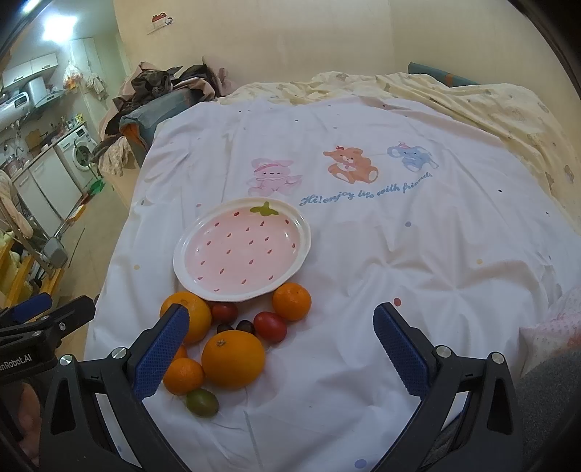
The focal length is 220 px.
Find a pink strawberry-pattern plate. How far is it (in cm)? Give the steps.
Position in the image: (189, 236)
Endpoints: (175, 274), (308, 224)
Size in the image = √((308 - 175)² + (274 - 224)²) = 142 px
Real size ≈ 19.7 cm
Distance from the camera = focal length × real size / size in the image = 220 × 19.7 / 142 = 30.5 cm
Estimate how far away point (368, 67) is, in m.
1.21
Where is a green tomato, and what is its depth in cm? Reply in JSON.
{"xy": [202, 402], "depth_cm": 16.1}
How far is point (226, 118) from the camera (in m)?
0.71
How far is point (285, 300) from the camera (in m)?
0.23
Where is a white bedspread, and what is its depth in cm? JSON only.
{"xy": [399, 254], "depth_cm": 27.4}
